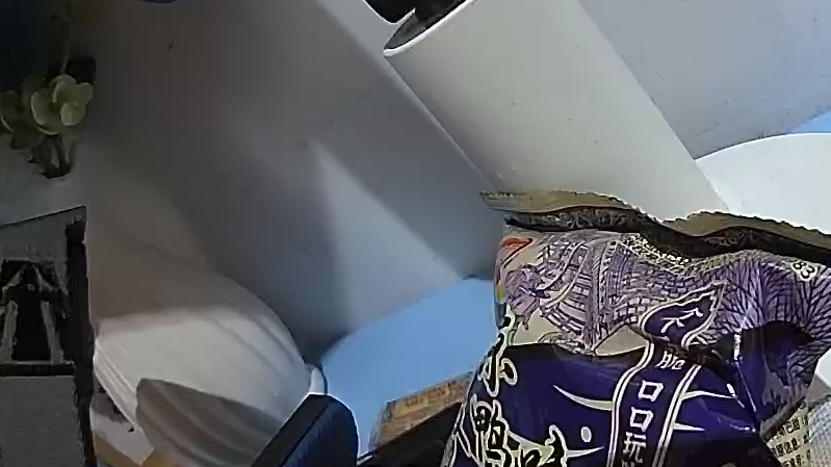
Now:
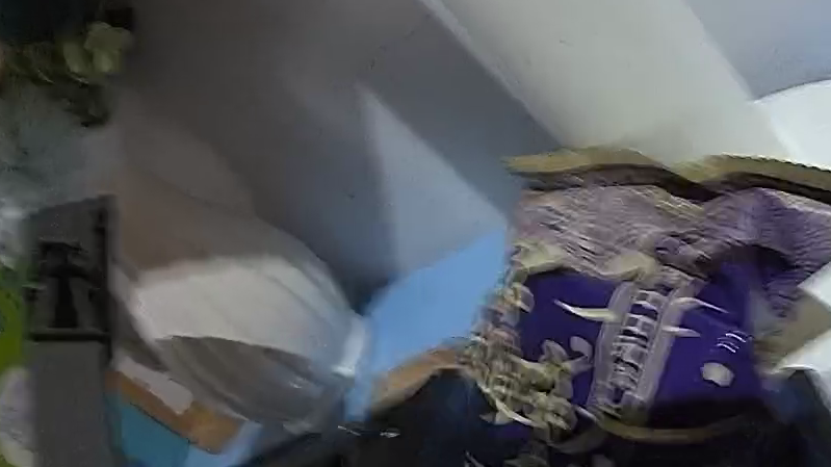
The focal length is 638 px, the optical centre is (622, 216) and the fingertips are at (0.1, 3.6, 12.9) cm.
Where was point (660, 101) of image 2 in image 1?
[610, 158]
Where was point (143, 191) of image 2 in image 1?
[102, 241]
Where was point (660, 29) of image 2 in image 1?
[607, 92]
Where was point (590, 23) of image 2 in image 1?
[539, 88]
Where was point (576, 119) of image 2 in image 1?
[528, 175]
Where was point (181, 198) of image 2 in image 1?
[139, 249]
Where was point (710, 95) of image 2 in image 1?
[656, 153]
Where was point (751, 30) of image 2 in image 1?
[692, 88]
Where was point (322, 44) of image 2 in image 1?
[277, 102]
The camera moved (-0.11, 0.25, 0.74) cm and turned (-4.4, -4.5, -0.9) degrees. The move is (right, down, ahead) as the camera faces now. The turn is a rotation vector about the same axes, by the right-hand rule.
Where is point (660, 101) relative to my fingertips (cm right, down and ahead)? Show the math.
Same point in image 1: (610, 158)
Lens distortion: too large to triangulate
Depth by eye ≈ 15.9 cm
Right of the camera = (x - centre x) * depth / focal length = (660 - 622) * 15.9 / 638 = 0.9 cm
Down from the camera = (y - centre y) * depth / focal length = (101 - 216) * 15.9 / 638 = -2.9 cm
From the fingertips = (right, down, depth) - fingertips = (0.9, -2.9, 15.9) - (0.1, 3.6, 12.9) = (0.8, -6.5, 3.0) cm
Between the fingers? no
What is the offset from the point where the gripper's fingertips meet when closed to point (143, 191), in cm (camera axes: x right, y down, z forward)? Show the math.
Same point in image 1: (102, 241)
Lens distortion: too large to triangulate
Depth by eye ≈ 22.5 cm
Right of the camera ≈ -21.3 cm
Down from the camera ≈ -1.1 cm
From the fingertips = (right, down, depth) - fingertips = (-21.3, -1.1, 22.5) - (0.1, 3.6, 12.9) = (-21.4, -4.7, 9.6) cm
Between the fingers? no
